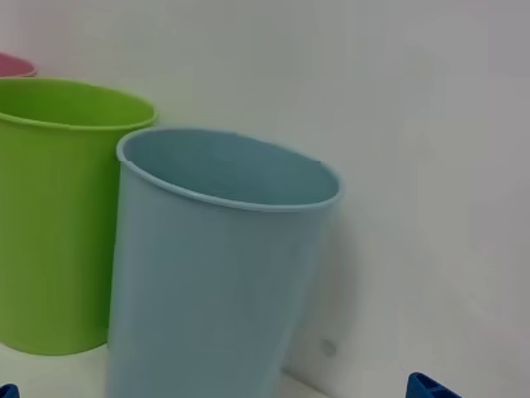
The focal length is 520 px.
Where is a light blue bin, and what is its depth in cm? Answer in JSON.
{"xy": [212, 266], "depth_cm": 32.5}
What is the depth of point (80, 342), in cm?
48.6
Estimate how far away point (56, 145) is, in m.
0.384
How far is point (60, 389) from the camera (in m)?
0.445
